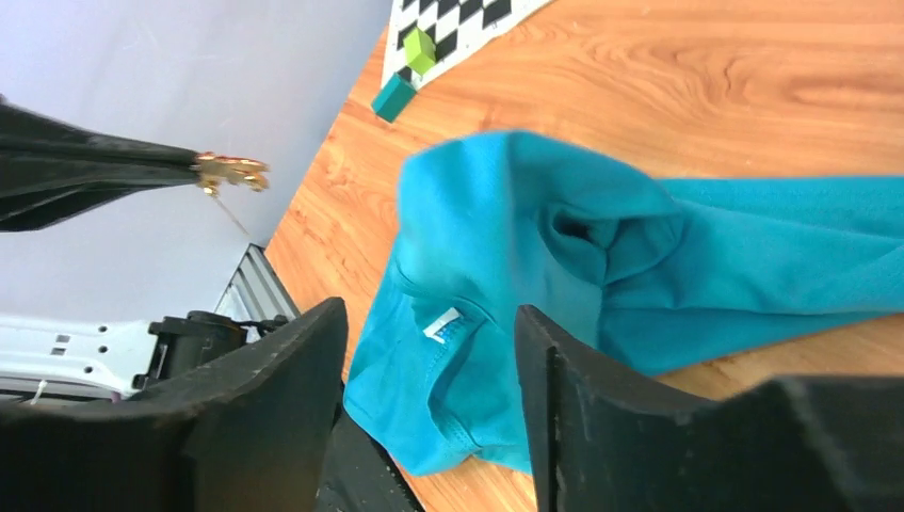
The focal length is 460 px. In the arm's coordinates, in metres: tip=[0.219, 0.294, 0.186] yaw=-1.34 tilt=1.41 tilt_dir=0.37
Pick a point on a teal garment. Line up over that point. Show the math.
Teal garment: pixel (685, 271)
Going straight down, the gripper lands at: (642, 387)
Gap right in the picture ≈ 0.041 m
Gap up in the picture ≈ 0.056 m
Picture right, in the arm's axes = (cos(yaw), sin(yaw)) = (cos(-1.34), sin(-1.34)) = (0.229, -0.973)
Picture up, in the arm's axes = (-sin(yaw), cos(yaw)) = (0.973, 0.229)
Move = gap right × picture right + gap up × picture up = 0.041 × (0.229, -0.973) + 0.056 × (0.973, 0.229) = (0.064, -0.027) m
New position = tip + move = (0.219, 0.294) + (0.064, -0.027) = (0.283, 0.267) m
Length of the move = √(0.064² + (-0.027)²) = 0.069 m
Already lined up (within 0.02 m)? 0.069 ≥ 0.02, so no
